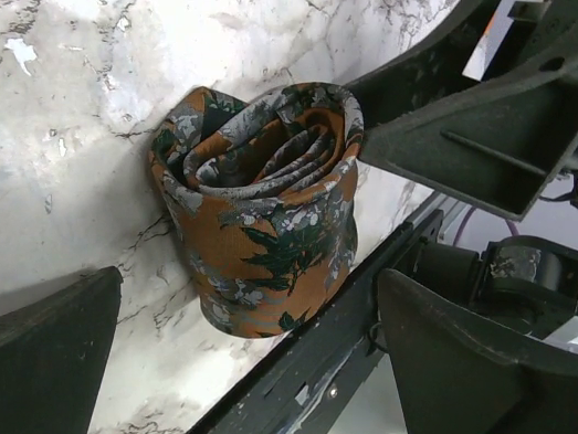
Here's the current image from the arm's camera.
From the lens, point (116, 345) is about 16.0 cm away.
Point (243, 163) and point (116, 345) are 8.6 cm apart.
Comparing how far point (6, 128) and point (181, 255) are from the camera, the nearer is point (6, 128).
The photo places point (519, 144) at a depth of 19.5 cm.
From where the picture was taken, point (219, 129) is about 17.3 cm away.
